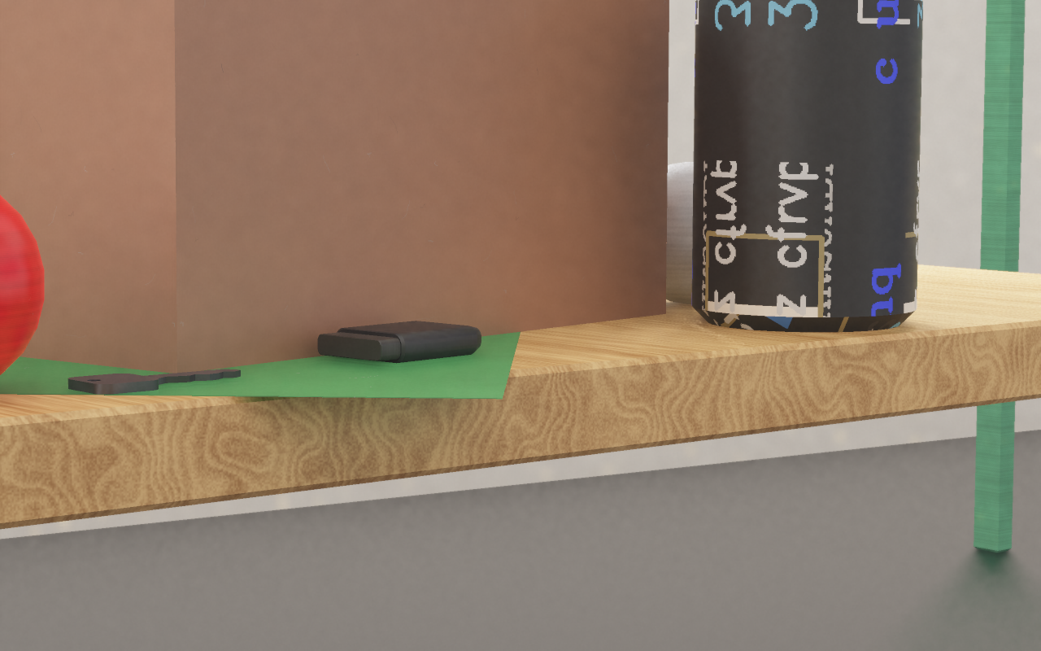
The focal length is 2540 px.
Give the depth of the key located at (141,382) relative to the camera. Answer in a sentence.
The z-distance from the camera to the key located at (141,382) is 28.6in.
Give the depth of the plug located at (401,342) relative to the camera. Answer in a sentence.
The z-distance from the camera to the plug located at (401,342) is 31.4in.
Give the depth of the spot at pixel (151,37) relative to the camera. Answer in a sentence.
The z-distance from the camera to the spot at pixel (151,37) is 30.1in.
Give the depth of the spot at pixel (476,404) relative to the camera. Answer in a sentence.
The z-distance from the camera to the spot at pixel (476,404) is 30.6in.
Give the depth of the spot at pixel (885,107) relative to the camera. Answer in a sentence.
The z-distance from the camera to the spot at pixel (885,107) is 35.5in.
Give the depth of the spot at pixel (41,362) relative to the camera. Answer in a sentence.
The z-distance from the camera to the spot at pixel (41,362) is 31.4in.
